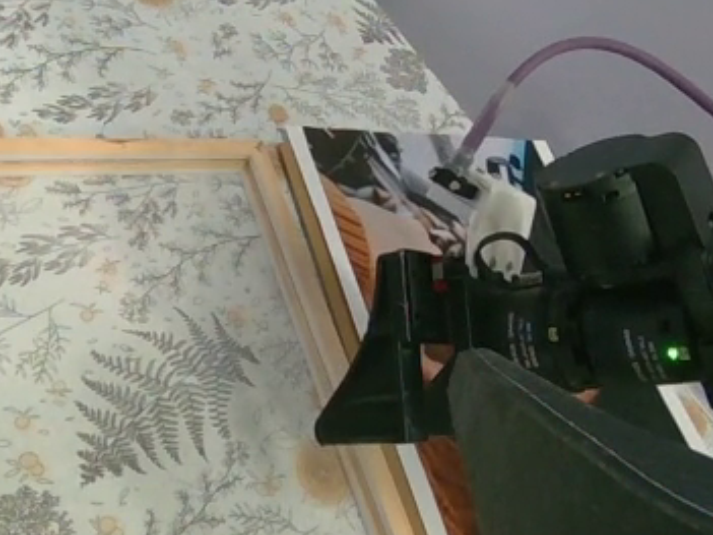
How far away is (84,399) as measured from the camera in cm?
52.8

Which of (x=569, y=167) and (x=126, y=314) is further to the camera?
(x=126, y=314)

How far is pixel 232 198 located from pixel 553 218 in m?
0.317

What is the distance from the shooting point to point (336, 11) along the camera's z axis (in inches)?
34.64

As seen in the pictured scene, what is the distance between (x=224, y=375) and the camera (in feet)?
1.931

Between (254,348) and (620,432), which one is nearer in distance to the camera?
(620,432)

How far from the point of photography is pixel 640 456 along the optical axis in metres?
0.101

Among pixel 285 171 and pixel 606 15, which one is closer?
pixel 285 171

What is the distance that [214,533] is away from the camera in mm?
526

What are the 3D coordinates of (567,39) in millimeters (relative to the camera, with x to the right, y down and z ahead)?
(196, -217, 866)

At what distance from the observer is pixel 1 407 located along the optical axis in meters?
0.499

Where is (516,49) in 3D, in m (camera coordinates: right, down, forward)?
(0.156, -0.219, 0.907)

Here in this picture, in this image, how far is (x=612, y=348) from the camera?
16.80 inches

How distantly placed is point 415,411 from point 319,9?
0.523m

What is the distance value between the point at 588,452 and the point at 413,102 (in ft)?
2.537

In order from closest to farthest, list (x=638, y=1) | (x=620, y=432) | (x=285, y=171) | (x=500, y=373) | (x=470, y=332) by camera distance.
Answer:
(x=620, y=432) < (x=500, y=373) < (x=470, y=332) < (x=285, y=171) < (x=638, y=1)

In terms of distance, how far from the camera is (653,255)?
414 mm

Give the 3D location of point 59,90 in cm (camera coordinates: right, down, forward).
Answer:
(-23.1, -13.8, 65.1)

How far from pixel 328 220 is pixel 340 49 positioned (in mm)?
221

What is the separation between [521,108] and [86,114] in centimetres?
46.3

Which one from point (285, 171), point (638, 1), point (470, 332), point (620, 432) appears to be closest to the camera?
point (620, 432)

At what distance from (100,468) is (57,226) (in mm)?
176

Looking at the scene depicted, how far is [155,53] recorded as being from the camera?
28.48 inches
